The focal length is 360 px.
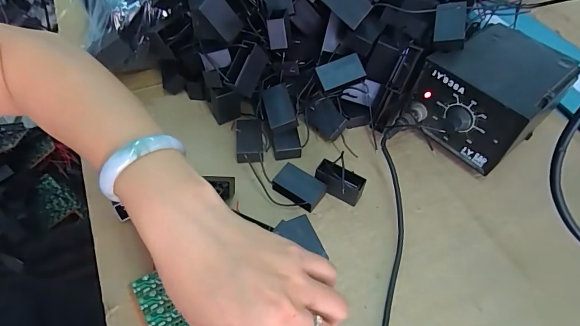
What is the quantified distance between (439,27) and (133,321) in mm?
390

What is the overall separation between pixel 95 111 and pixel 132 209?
0.077 metres

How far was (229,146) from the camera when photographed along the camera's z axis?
40.6 cm

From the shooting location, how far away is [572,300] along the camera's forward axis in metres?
0.305

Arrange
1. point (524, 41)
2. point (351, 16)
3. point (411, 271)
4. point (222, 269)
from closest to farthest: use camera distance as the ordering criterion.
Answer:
1. point (222, 269)
2. point (411, 271)
3. point (351, 16)
4. point (524, 41)

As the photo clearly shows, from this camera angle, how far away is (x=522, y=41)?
39.8 cm

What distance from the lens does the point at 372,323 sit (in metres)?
0.296

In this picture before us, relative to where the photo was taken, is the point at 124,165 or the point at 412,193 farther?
the point at 412,193

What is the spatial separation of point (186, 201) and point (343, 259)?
171 mm

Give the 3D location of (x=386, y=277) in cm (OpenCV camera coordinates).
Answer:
(8.6, 10.3, 32.0)

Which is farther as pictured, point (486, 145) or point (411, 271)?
point (486, 145)

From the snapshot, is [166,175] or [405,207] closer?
[166,175]

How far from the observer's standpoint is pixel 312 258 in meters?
0.241

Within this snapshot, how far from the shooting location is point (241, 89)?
365mm

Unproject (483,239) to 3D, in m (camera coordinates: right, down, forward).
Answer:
(0.184, 0.073, 0.342)

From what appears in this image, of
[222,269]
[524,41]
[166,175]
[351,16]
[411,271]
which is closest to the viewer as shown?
[222,269]

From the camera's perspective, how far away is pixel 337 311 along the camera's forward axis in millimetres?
233

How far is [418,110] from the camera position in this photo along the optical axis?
15.40 inches

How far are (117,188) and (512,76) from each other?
1.188ft

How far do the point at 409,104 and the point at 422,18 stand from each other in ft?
0.290

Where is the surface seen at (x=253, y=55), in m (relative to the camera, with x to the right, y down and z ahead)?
(-0.036, -0.106, 0.356)

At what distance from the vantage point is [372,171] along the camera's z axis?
15.21 inches

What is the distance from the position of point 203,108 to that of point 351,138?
183 mm
